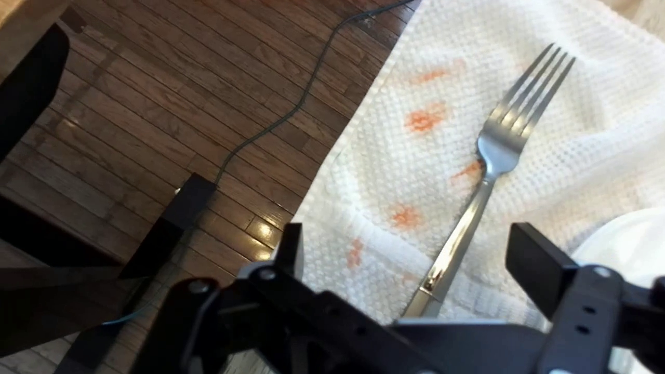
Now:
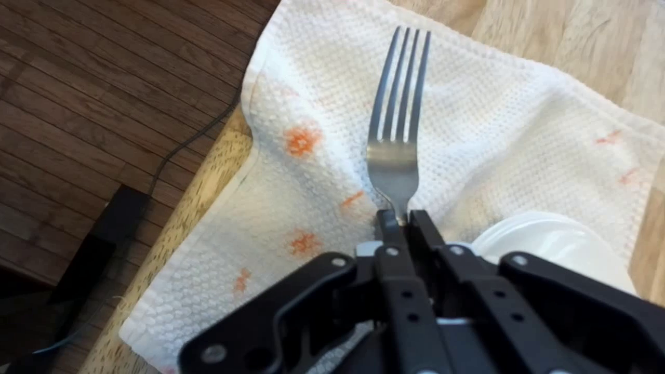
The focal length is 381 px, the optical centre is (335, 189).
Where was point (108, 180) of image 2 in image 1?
[179, 168]
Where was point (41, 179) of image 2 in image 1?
[120, 162]
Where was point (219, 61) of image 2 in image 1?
[290, 63]
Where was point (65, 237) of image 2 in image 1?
[136, 218]
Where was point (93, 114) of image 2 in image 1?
[170, 105]
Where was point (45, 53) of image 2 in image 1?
[134, 46]
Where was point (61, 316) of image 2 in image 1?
[130, 291]
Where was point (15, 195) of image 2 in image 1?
[96, 175]
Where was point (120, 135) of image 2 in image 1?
[193, 127]
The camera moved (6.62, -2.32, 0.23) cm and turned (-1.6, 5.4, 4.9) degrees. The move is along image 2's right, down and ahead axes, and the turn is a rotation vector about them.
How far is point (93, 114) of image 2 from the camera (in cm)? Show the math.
Match in image 1: (170, 105)
Lens distortion: small
Corrected for the turn = (170, 105) rotated by (1.6, -5.4, -4.9) degrees = (117, 106)
Disparity in x = 117 - 93 = 24 px
Pixels from centre = 117 - 335 = -218 px
Depth = (focal length · move right - pixels from centre · move ahead) / disparity = (381 · 6.62 - (-218) · 0.23) / 24 = (2522.22 - (-50.14)) / 24 = 2572.36 / 24 = 107.2 cm
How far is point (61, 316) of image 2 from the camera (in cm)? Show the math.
Match in image 1: (130, 291)
Lens distortion: small
Corrected for the turn = (130, 291) rotated by (1.6, -5.4, -4.9) degrees = (93, 305)
Disparity in x = 93 - 61 = 32 px
Pixels from centre = 93 - 335 = -242 px
Depth = (focal length · move right - pixels from centre · move ahead) / disparity = (381 · 6.62 - (-242) · 0.23) / 32 = (2522.22 - (-55.66)) / 32 = 2577.88 / 32 = 80.6 cm
